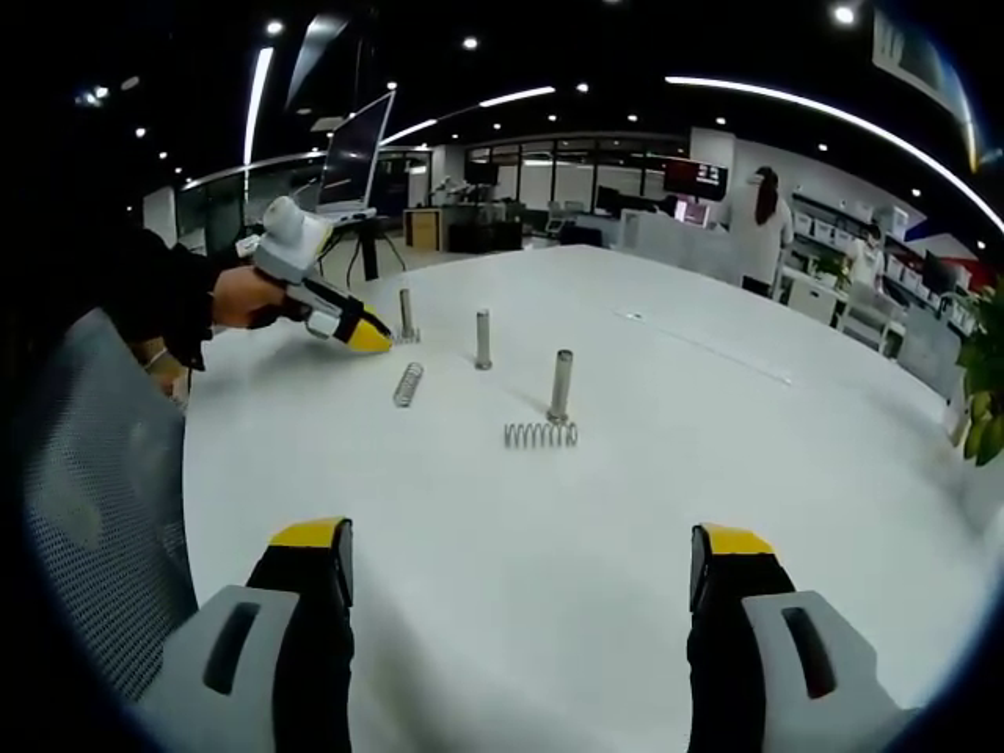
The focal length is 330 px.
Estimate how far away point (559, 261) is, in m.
0.83
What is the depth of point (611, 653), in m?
0.11
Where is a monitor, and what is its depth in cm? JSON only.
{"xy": [353, 149], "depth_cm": 50.0}
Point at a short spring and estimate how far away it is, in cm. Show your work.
Position in the image: (521, 435)
Opposite edges: (504, 436), (577, 433)
Span in pixels = sqrt((577 - 504)**2 + (436 - 433)**2) = 73 px
Physical span ~ 5.5 cm
Distance from the camera = focal length * physical span / span in pixels = 330 * 5.5 / 73 = 24.9 cm
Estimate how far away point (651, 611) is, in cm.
12.8
